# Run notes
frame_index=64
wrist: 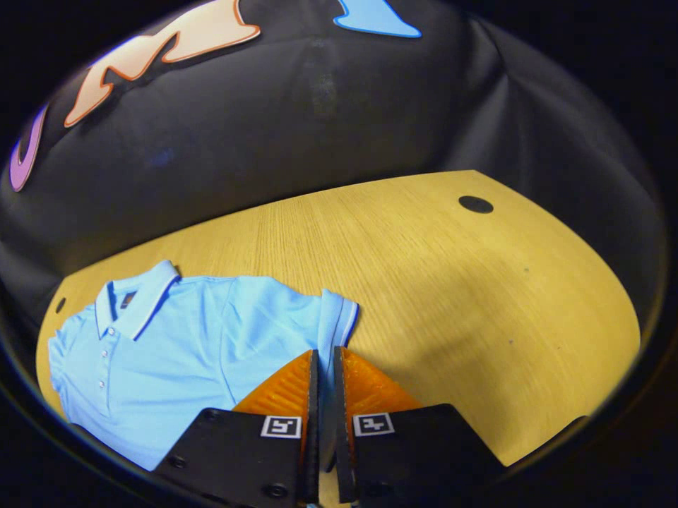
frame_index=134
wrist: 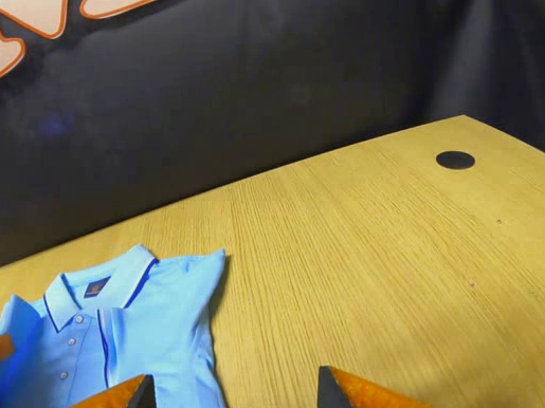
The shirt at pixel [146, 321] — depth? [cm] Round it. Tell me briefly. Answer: Roughly 29cm.
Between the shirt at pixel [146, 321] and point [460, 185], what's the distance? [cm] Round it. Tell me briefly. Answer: 39cm or so.
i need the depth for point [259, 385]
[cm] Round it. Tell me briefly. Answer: Roughly 22cm from the viewpoint.
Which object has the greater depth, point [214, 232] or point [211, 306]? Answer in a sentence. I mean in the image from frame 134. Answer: Point [214, 232] sits farther back.
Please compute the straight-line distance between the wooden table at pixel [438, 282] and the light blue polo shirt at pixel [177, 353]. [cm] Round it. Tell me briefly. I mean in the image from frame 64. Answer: About 24cm, straight-line.
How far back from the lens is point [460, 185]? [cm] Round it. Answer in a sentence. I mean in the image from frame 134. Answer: It's roughly 36cm from the lens.
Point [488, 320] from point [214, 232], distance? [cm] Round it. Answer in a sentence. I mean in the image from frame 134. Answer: It's about 32cm.
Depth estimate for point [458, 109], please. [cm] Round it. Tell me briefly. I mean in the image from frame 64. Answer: 32cm.
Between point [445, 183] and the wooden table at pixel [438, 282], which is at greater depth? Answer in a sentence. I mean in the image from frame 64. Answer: Point [445, 183] is the more distant one.
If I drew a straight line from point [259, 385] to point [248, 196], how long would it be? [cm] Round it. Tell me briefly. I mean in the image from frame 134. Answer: Around 30cm, point to point.
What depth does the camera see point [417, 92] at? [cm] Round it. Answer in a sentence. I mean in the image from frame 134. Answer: I'd say 52cm.
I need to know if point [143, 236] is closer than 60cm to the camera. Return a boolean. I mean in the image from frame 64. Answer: true
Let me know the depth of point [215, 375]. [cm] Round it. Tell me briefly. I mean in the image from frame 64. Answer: 13cm from the camera.
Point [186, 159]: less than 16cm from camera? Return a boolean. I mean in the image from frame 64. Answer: false
